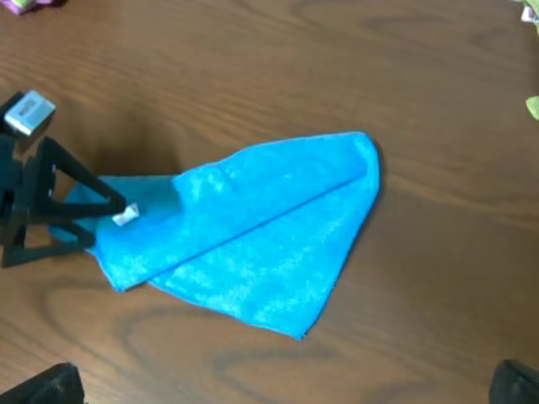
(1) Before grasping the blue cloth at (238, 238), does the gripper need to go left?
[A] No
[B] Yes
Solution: [B] Yes
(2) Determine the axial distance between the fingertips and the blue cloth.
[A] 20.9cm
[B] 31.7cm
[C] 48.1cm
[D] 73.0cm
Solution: [B] 31.7cm
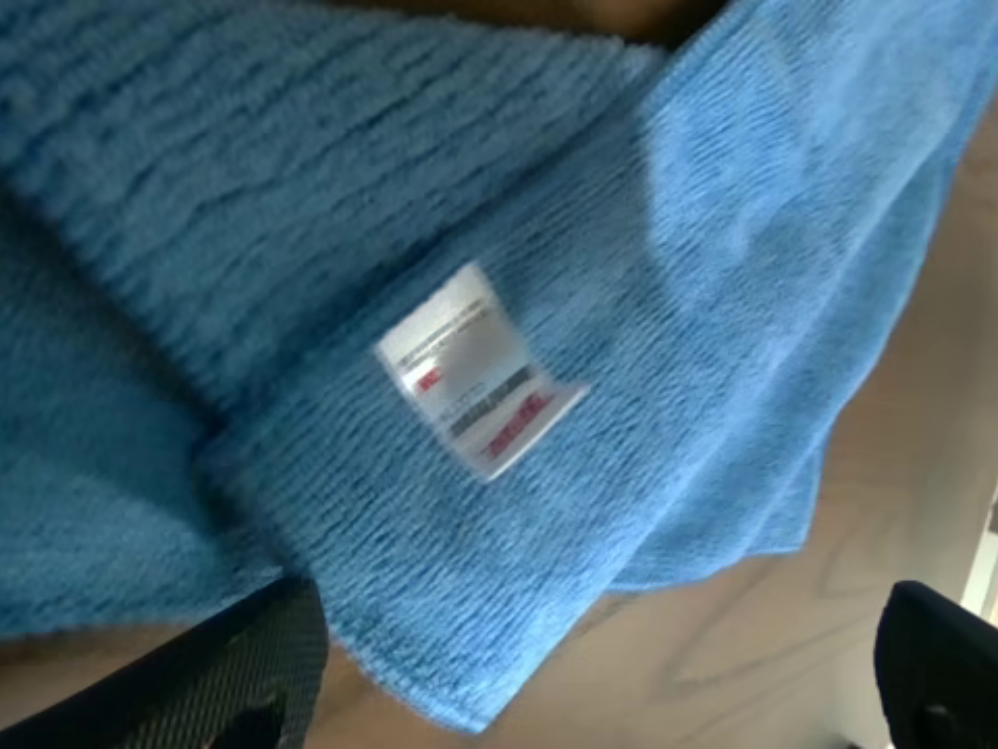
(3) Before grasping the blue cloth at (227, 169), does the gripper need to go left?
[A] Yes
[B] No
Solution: [A] Yes
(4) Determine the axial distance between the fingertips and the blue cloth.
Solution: 1.1cm
